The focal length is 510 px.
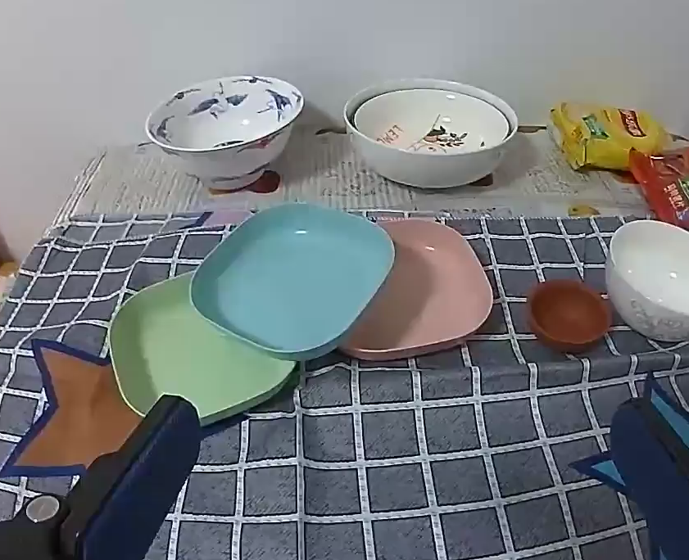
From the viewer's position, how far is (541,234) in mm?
473

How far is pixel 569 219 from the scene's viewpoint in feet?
1.590

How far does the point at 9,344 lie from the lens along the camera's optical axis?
1.228ft

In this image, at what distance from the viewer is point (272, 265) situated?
0.415m

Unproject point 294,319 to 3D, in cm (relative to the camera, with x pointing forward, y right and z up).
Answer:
(37.7, -3.8, -3.0)

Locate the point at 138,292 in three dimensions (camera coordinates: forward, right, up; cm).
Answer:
(40.4, -17.6, -1.2)

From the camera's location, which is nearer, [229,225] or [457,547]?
[457,547]

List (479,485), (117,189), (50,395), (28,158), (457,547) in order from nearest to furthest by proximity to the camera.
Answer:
(457,547)
(479,485)
(50,395)
(117,189)
(28,158)

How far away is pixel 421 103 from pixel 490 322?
33.0 cm

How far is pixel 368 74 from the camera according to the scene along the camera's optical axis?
2.002ft

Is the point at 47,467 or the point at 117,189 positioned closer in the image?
the point at 47,467

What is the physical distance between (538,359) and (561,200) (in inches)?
9.03

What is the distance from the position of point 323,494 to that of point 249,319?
0.474 feet

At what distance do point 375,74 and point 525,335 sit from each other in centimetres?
39.6

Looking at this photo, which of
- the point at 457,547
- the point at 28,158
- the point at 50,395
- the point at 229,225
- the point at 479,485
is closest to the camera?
the point at 457,547

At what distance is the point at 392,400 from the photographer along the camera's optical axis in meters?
0.343

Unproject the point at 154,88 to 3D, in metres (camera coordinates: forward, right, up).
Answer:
(0.603, -0.259, 0.250)

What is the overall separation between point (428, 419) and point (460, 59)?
0.472 m

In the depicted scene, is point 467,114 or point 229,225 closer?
point 229,225

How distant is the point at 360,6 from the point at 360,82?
102 mm

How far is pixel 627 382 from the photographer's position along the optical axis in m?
0.344

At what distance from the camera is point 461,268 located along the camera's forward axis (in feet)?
1.409

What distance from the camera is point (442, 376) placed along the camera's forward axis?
0.349 metres
